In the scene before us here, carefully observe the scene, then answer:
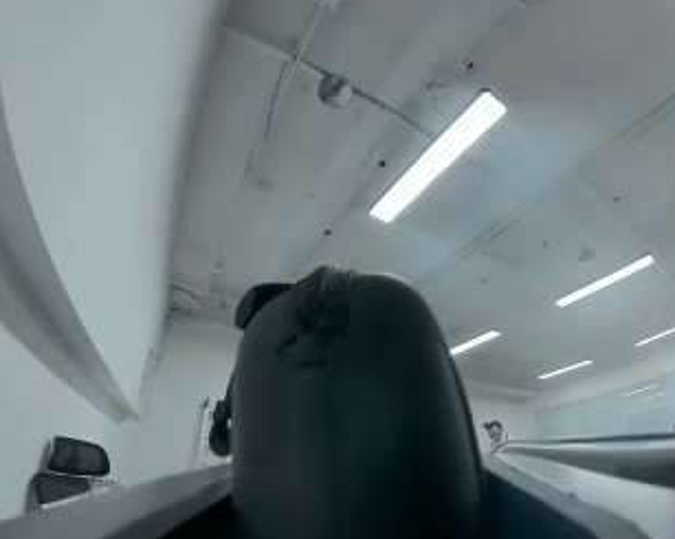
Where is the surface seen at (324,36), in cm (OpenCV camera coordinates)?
(-11.4, -149.7, 192.9)

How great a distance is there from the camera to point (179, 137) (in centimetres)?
193.5

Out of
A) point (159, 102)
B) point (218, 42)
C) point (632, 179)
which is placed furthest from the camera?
point (632, 179)

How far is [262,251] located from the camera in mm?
3886

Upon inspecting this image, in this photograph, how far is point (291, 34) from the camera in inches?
67.34

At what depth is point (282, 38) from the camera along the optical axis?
1.736 metres

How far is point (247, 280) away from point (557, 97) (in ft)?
12.920

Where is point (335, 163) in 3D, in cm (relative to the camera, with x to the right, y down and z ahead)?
(-2.8, -90.8, 281.2)

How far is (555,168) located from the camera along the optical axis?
8.592 feet

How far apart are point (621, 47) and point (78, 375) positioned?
13.221 ft

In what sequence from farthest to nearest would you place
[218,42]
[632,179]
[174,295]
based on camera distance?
[174,295] → [632,179] → [218,42]

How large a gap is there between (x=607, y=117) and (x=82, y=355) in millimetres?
3916

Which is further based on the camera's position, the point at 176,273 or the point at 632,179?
the point at 176,273

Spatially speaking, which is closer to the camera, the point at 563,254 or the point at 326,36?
the point at 326,36

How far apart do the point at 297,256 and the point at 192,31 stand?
283.6 cm

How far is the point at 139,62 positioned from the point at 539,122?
2661 mm

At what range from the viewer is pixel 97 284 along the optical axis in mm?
1234

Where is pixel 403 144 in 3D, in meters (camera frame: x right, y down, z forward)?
(0.524, -1.038, 2.618)

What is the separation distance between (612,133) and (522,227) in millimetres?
1379

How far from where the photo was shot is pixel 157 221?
216.5 cm

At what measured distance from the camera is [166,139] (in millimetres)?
1646

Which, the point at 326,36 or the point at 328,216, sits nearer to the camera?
the point at 326,36

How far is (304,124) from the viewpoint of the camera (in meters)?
2.493
